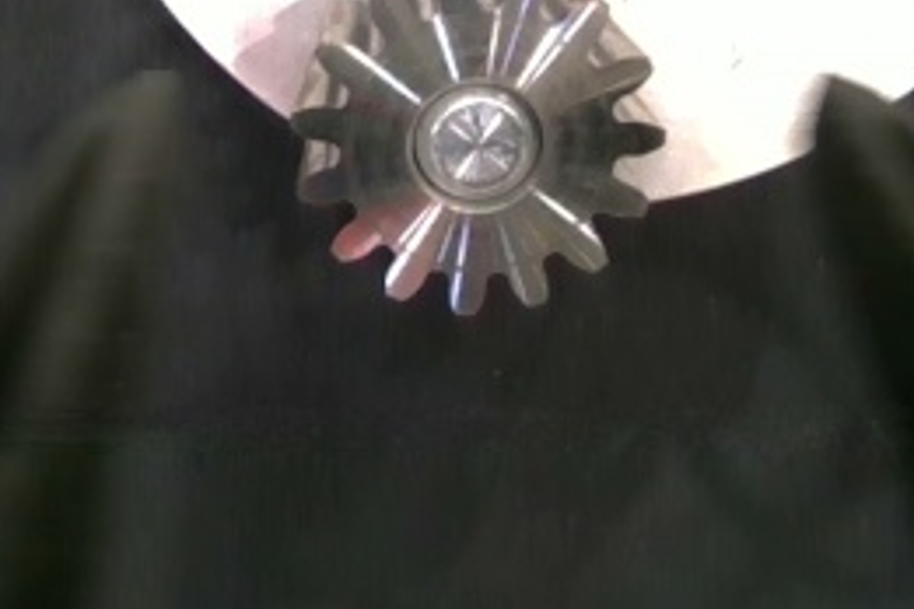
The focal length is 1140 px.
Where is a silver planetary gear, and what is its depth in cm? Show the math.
Pixel: (464, 120)
Edges: (305, 87), (623, 158)
Size in the image = √((623 - 305)² + (158 - 87)²) = 326 px
Real size ≈ 3.5 cm
Depth = focal length · real size / size in the image = 1140 · 3.5 / 326 = 12.2 cm
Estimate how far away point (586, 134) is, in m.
0.117
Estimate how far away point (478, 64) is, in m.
0.117
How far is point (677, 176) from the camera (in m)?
0.157
